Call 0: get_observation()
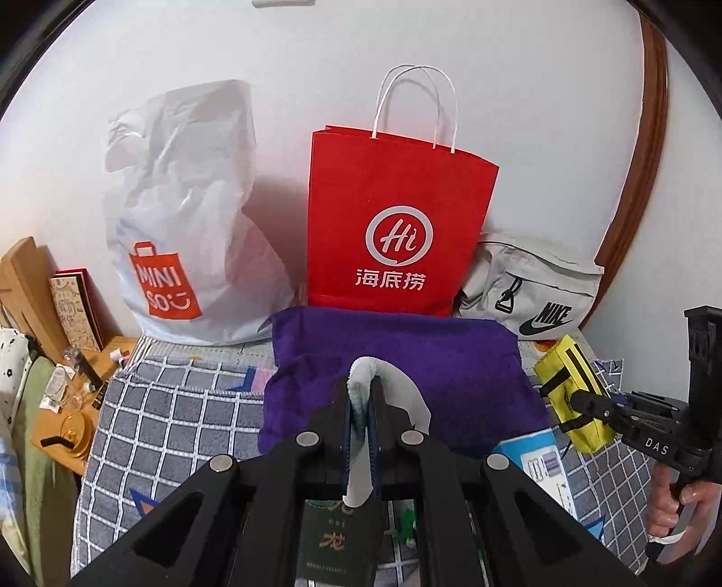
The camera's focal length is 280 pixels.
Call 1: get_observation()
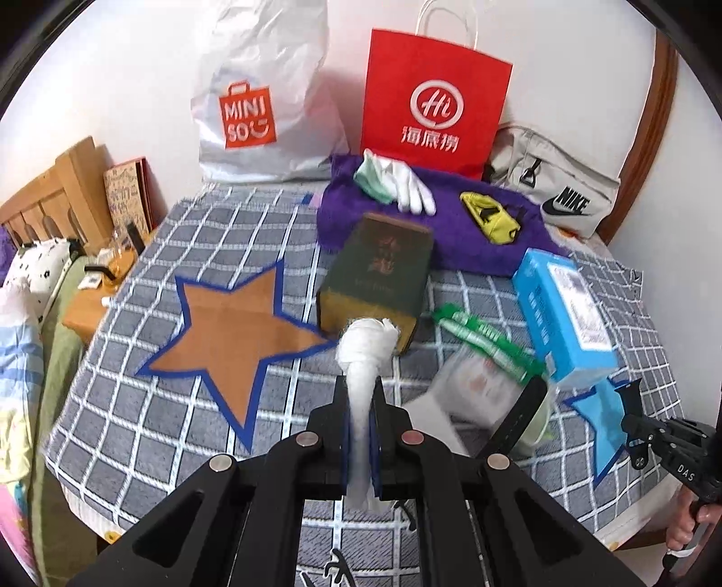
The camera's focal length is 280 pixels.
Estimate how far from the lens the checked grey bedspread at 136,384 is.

Approx. 187 mm.

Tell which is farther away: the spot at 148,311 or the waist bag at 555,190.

The waist bag at 555,190.

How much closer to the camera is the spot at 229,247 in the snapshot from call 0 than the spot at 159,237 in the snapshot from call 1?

57 mm.

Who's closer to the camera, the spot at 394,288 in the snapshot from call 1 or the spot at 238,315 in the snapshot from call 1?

The spot at 394,288 in the snapshot from call 1.

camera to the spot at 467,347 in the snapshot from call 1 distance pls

Approx. 241 mm.

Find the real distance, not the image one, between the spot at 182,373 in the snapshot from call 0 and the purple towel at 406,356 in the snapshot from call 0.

Approx. 311 mm.

